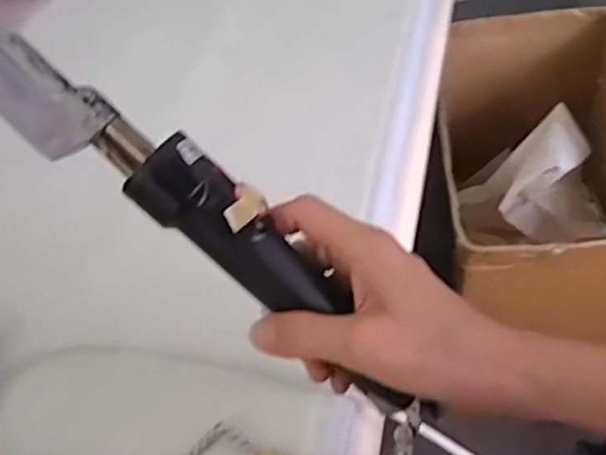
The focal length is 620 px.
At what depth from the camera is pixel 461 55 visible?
1.022 meters

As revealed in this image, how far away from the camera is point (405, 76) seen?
2.412ft

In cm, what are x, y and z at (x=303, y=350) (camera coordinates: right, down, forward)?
(0.0, 5.1, 26.4)

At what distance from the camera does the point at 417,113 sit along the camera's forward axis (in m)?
0.749

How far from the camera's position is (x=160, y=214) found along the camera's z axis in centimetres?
27.3

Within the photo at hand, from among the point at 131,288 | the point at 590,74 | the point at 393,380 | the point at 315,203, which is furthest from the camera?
the point at 590,74

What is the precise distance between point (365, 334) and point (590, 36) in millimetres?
889

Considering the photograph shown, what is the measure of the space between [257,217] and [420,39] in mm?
578

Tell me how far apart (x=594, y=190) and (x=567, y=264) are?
289 mm

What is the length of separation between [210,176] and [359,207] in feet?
1.384

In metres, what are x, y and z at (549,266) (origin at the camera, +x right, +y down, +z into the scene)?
(0.339, 0.053, 0.859)

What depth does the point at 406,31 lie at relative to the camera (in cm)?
76.1

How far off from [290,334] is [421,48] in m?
0.593

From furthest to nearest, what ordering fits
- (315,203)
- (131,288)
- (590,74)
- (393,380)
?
(590,74)
(131,288)
(315,203)
(393,380)

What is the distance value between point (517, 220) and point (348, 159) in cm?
33.6

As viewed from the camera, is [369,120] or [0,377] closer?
[0,377]

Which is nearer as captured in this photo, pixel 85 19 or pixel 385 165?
pixel 385 165

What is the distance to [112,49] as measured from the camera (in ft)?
3.034

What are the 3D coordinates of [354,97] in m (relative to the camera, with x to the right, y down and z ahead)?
(0.062, -0.157, 0.733)

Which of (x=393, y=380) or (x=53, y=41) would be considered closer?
(x=393, y=380)

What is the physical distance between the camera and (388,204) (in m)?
0.692

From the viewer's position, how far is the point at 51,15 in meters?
0.940

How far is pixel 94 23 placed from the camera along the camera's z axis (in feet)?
3.115
